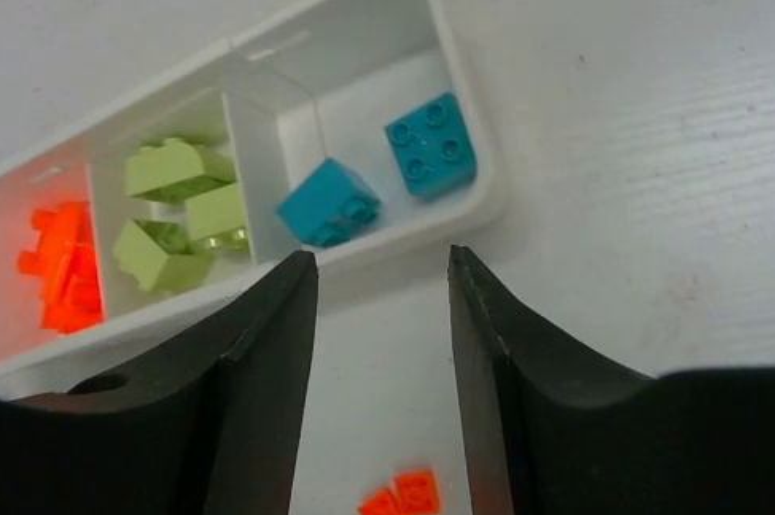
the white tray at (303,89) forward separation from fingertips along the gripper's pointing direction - 136 millimeters
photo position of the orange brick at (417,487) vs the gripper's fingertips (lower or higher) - lower
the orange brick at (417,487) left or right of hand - right
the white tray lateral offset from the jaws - left by 40 millimeters
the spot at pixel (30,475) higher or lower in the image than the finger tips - lower
